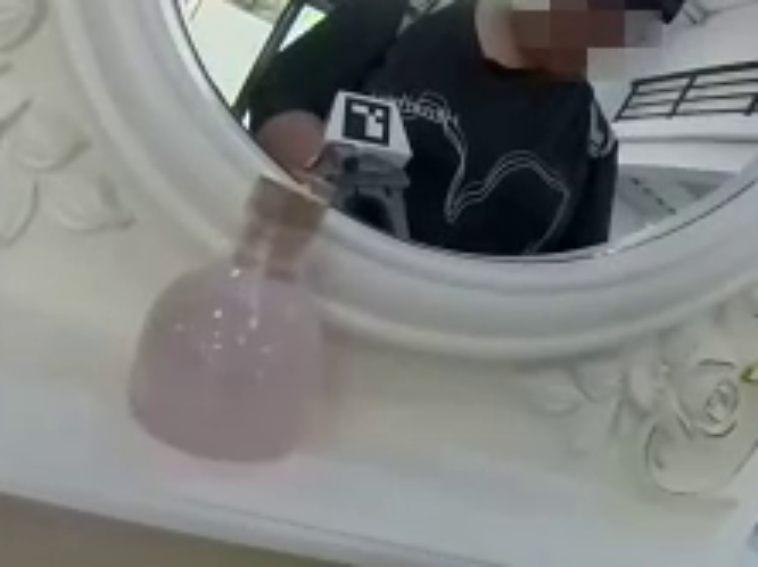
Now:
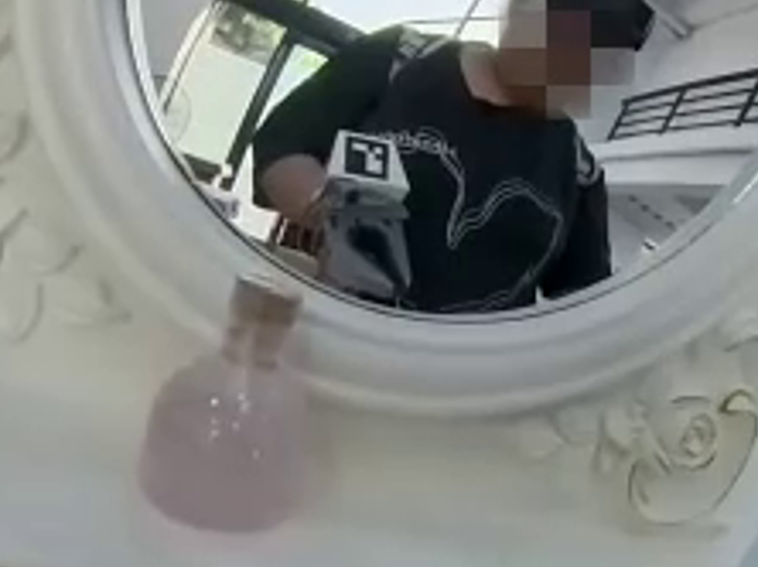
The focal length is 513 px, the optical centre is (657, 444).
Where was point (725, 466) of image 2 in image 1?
[744, 437]
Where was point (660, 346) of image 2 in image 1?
[689, 305]
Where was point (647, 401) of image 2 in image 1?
[671, 361]
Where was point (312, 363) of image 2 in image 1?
[328, 286]
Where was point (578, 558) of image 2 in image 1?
[593, 520]
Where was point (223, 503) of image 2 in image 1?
[220, 427]
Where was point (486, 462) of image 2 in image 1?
[502, 412]
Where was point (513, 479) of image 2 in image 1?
[529, 433]
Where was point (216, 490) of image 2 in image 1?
[214, 411]
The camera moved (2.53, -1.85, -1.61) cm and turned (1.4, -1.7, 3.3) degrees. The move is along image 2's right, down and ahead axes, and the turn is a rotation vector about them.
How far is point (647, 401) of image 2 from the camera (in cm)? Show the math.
In image 1: (671, 361)
Lens distortion: small
Without the rotation = (671, 361) rotated by (-1.4, 1.7, -3.3) degrees = (682, 373)
Disparity in x = 682 - 647 = 35 px
Pixels from centre = 682 - 657 = 25 px
Depth = (focal length · move right - pixels from centre · move ahead) / disparity = (513 · 2.53 - 25 · (-1.61)) / 35 = (1297.89 - (-40.25)) / 35 = 1338.14 / 35 = 38.2 cm
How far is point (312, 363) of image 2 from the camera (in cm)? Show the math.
In image 1: (328, 286)
Lens distortion: too large to triangulate
Depth ≈ 23.3 cm
